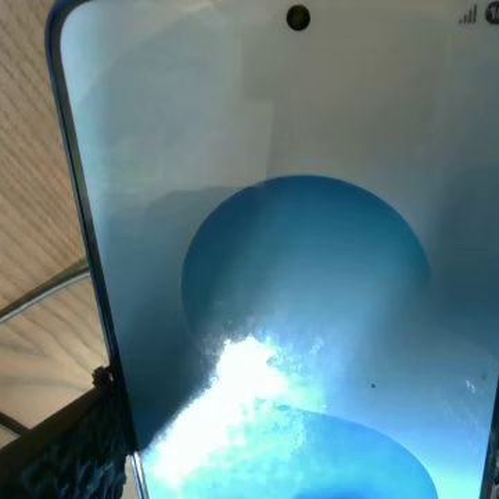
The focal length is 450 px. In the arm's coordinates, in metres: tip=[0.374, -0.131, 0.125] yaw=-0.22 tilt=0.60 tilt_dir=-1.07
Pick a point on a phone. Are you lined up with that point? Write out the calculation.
Phone: at (305, 139)
Spot straight below the gripper: (309, 409)
Offset right in the picture ~ 0.009 m
Offset up in the picture ~ 0.052 m
Picture right, in the arm's axes = (cos(yaw), sin(yaw)) = (cos(-0.22), sin(-0.22)) = (0.976, -0.218)
Picture up, in the arm's axes = (-sin(yaw), cos(yaw)) = (0.218, 0.976)
Move = offset right * picture right + offset up * picture up = 0.009 * (0.976, -0.218) + 0.052 * (0.218, 0.976) = (0.020, 0.049) m
Target = tip + move = (0.374, -0.131) + (0.020, 0.049) = (0.394, -0.082) m
Distance to move = sqrt(0.020**2 + 0.049**2) = 0.053 m
Lined up (within 0.02 m)? 0.053 >= 0.02, so no
